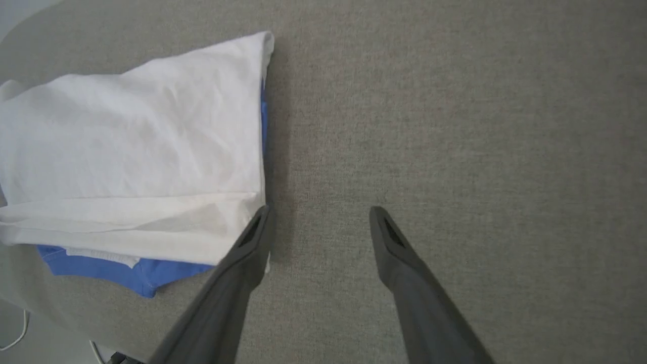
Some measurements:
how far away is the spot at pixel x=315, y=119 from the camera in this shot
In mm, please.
187 mm
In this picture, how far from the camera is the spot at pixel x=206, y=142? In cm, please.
18.4 cm
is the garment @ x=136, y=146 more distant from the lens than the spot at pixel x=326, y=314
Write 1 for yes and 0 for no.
1
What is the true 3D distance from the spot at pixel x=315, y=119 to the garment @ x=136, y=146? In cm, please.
14.7 cm
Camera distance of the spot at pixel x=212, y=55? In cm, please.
20.1 cm
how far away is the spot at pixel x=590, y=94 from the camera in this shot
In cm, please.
14.6 cm
